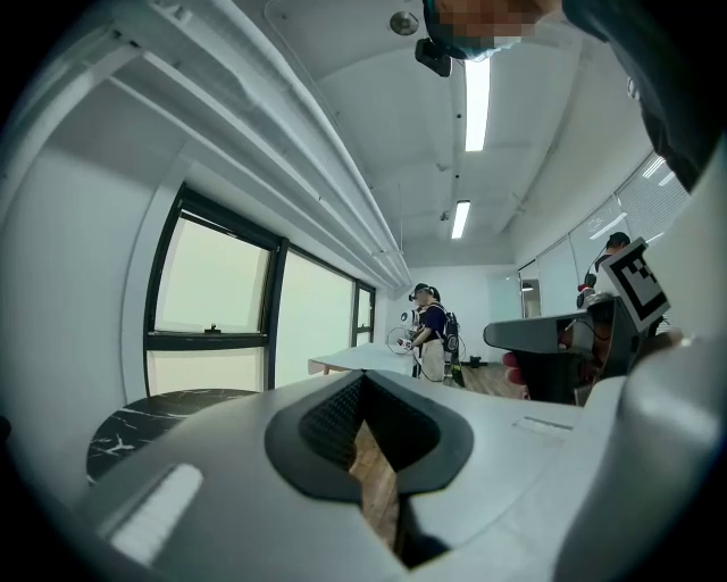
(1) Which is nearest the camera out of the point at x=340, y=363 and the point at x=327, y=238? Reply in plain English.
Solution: It's the point at x=340, y=363.
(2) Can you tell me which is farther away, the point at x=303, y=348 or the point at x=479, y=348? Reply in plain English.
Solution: My answer is the point at x=479, y=348.
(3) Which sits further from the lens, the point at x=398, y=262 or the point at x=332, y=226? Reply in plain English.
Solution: Probably the point at x=398, y=262.
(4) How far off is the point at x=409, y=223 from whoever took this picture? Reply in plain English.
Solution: 3.72 m, roughly.
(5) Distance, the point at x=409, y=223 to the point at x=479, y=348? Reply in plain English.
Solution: ~3.42 m
